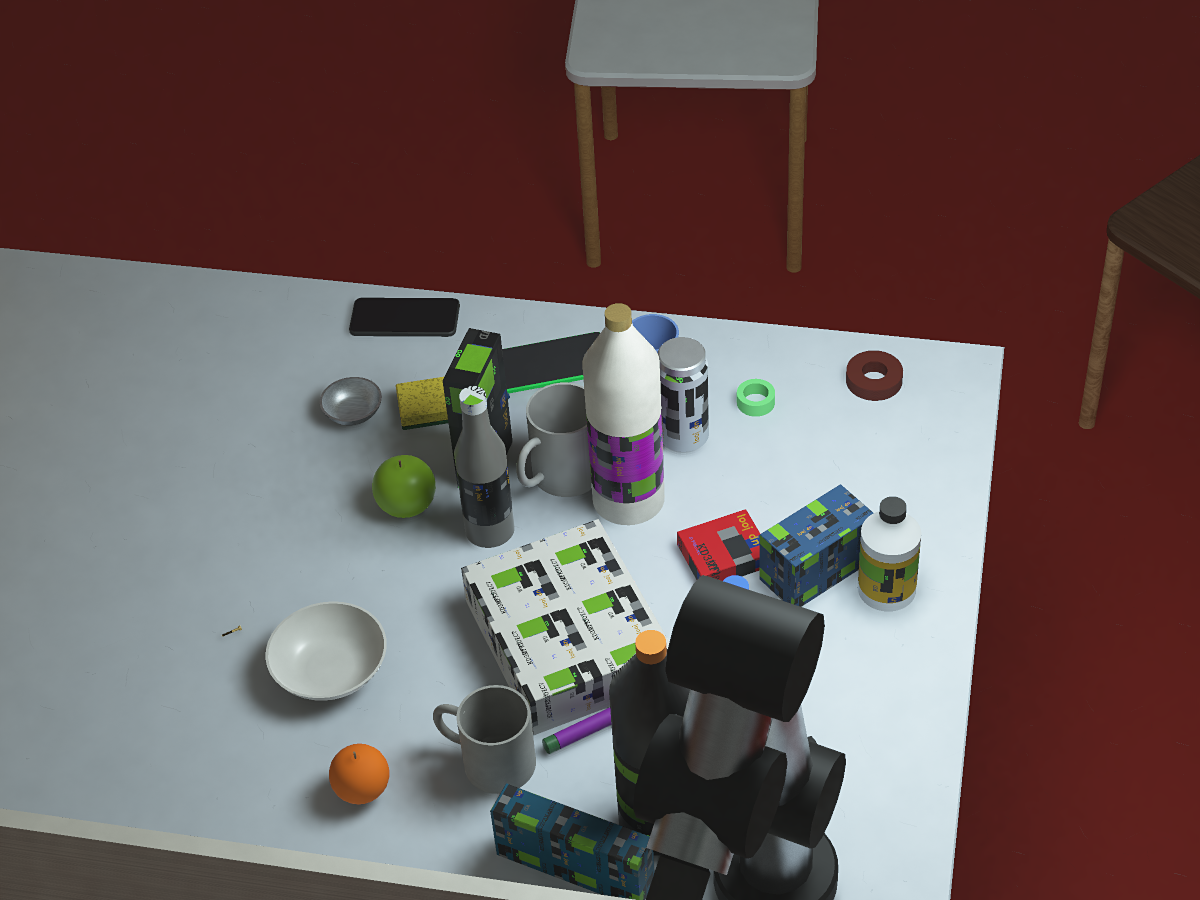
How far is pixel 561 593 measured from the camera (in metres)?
2.48

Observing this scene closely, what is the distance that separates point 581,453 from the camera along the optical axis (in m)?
2.62

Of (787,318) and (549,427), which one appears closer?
(549,427)

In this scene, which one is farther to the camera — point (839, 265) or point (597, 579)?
point (839, 265)

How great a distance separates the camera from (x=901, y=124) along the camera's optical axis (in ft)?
14.44

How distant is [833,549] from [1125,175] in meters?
2.02

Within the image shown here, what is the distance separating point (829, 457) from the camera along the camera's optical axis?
2690 mm

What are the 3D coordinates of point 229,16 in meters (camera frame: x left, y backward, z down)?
(0.808, -4.762, -0.945)

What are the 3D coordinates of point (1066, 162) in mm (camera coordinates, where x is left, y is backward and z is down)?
(-917, -4296, -565)

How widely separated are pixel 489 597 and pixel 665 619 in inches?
8.21

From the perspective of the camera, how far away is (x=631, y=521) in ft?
8.62

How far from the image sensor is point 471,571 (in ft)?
8.24

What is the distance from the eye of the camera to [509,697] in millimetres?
2370

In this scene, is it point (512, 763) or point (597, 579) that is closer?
point (512, 763)

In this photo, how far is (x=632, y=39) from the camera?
3875mm

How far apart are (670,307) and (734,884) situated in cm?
195.7

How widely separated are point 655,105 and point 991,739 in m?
1.67
